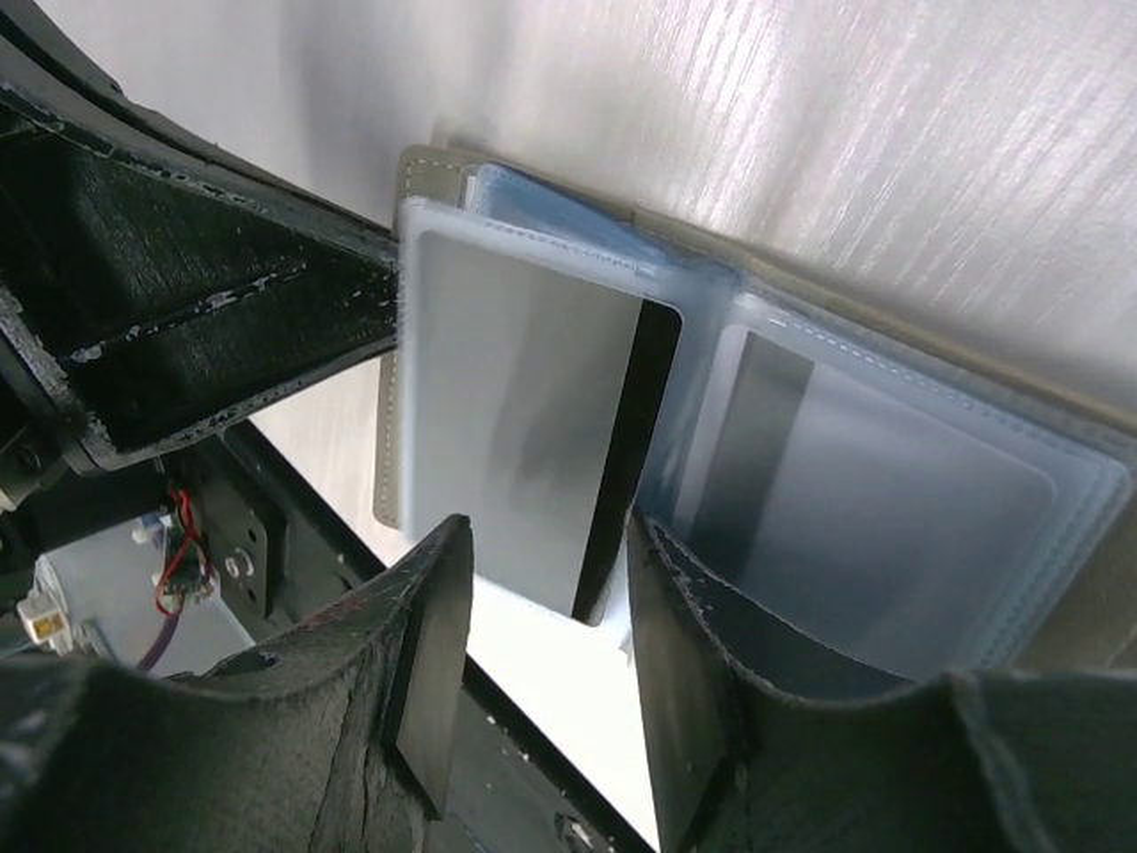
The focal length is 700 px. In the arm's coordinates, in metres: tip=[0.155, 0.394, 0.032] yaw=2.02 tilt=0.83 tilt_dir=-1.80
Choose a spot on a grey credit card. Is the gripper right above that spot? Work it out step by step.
Grey credit card: at (517, 429)
Spot straight below the gripper: (568, 516)
Error right in the image ≈ -0.011 m
Error up in the image ≈ 0.020 m
Image right, in the arm's axes = (cos(yaw), sin(yaw)) = (cos(2.02), sin(2.02)) = (-0.434, 0.901)
Image up, in the arm's axes = (-sin(yaw), cos(yaw)) = (-0.901, -0.434)
Move = error right × image right + error up × image up = -0.011 × (-0.434, 0.901) + 0.020 × (-0.901, -0.434) = (-0.013, -0.019) m
Goal = tip + move = (0.155, 0.394) + (-0.013, -0.019) = (0.142, 0.375) m
Length of the move = √((-0.013)² + (-0.019)²) = 0.023 m
Lined up (within 0.02 m)? 0.023 ≥ 0.02, so no
